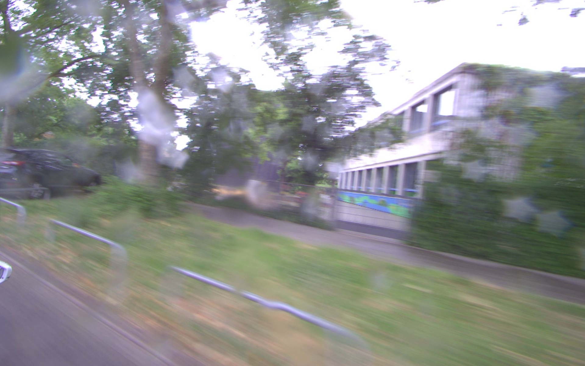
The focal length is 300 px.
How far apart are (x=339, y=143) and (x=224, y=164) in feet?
15.5

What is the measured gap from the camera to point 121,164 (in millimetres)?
15791

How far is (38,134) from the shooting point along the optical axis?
24.4 m

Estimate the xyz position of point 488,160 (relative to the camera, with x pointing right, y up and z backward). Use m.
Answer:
(4.79, 0.72, -7.38)

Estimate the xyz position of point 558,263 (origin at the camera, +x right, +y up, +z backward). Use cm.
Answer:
(580, -153, -659)

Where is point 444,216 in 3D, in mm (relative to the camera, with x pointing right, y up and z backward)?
(3936, -644, -7866)

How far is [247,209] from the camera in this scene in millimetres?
11168

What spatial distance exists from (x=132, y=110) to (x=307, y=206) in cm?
1119

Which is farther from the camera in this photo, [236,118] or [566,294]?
[236,118]

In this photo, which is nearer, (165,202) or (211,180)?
(165,202)

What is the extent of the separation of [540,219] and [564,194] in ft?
2.21

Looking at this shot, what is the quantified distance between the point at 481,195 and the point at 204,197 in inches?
387

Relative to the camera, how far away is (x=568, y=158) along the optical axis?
20.6 ft

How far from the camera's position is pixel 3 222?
19.7ft

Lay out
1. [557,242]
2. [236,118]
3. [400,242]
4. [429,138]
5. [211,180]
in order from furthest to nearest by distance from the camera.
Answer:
1. [429,138]
2. [211,180]
3. [236,118]
4. [400,242]
5. [557,242]

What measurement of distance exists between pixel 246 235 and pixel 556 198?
22.9ft

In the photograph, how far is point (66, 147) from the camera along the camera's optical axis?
752 inches

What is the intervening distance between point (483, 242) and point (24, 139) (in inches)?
1199

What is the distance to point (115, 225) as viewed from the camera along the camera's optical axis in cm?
698

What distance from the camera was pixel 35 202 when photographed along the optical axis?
8.40 m

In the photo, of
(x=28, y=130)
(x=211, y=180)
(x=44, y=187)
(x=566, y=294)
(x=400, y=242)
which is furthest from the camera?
(x=28, y=130)

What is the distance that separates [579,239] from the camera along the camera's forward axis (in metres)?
6.45

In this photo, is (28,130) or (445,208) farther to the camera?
(28,130)
